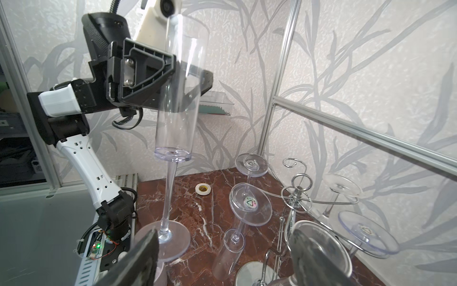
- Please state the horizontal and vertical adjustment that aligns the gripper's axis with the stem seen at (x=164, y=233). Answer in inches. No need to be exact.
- left by 3 inches, then down by 4 inches
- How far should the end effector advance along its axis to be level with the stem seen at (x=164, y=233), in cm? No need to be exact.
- 8 centimeters
